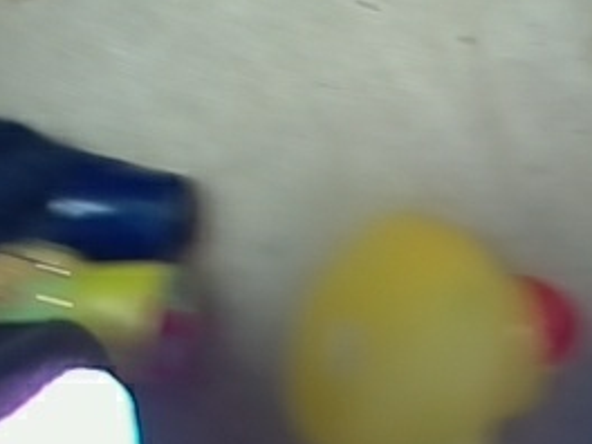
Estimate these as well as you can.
Input: Along the viewing direction, how far away is the yellow duck at (411, 368)? Report lengths in cm. Answer in JSON.
Output: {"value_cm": 8.8}
Input: More than 7 centimetres between the camera and the spot at pixel (528, 72)? Answer in JSON.
Output: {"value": true}
Input: What is the depth value of the spot at pixel (577, 126)? Report lengths in cm. Answer in JSON.
Output: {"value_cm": 9.5}
Input: Depth to the spot at pixel (151, 70), please. Report lengths in cm. Answer in JSON.
Output: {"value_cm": 9.9}
